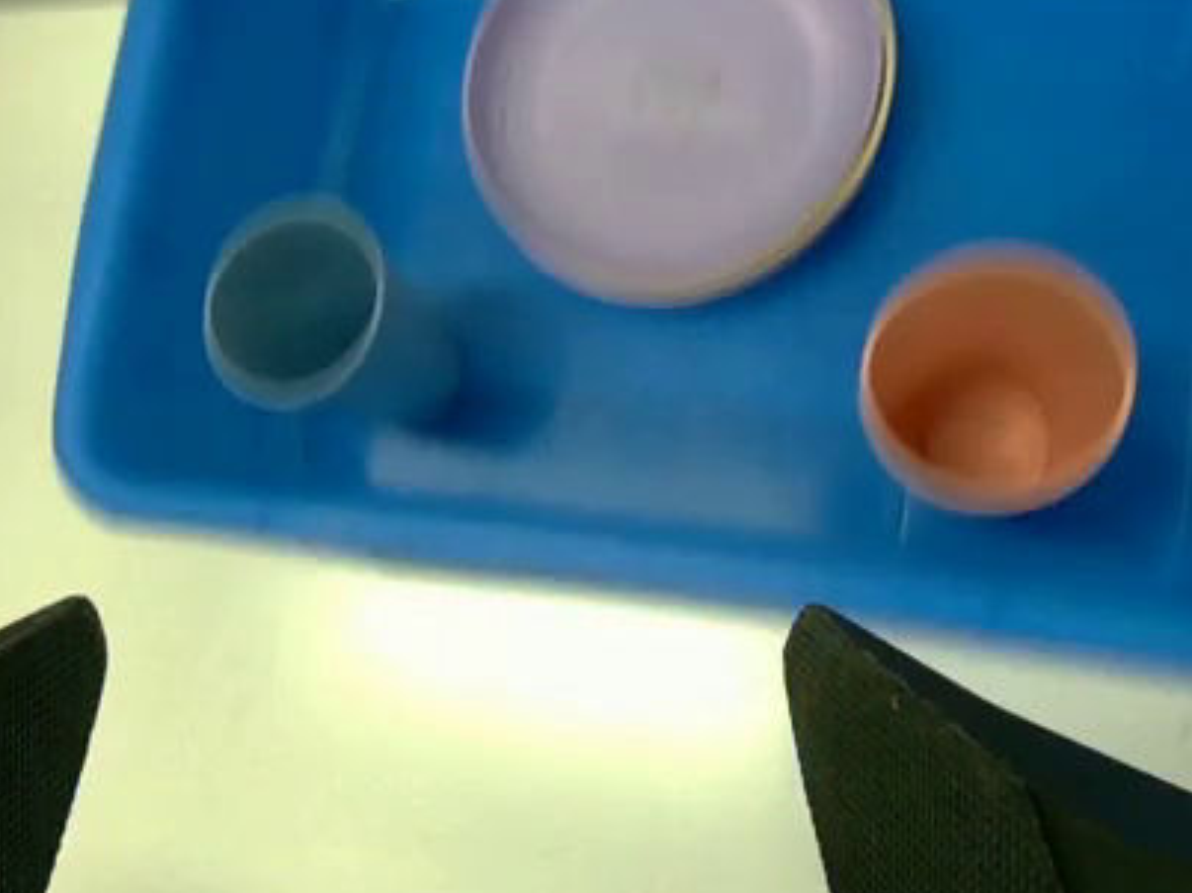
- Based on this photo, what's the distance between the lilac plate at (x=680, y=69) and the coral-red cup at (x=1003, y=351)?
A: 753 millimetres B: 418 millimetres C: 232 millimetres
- C: 232 millimetres
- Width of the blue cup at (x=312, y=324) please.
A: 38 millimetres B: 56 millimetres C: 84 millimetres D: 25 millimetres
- C: 84 millimetres
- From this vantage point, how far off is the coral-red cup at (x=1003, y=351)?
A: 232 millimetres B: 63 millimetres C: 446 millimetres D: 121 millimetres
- C: 446 millimetres
